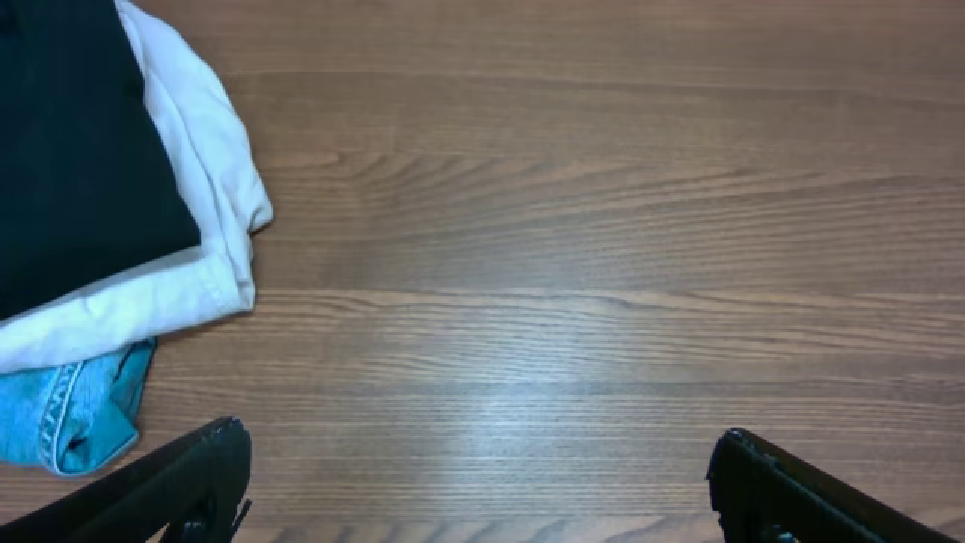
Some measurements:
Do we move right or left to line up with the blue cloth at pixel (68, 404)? My answer: left.
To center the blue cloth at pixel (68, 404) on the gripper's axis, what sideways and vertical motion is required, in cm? The gripper should go 25.0 cm to the left and 12.8 cm down.
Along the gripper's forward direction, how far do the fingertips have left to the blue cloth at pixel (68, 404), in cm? Still 15.6 cm.
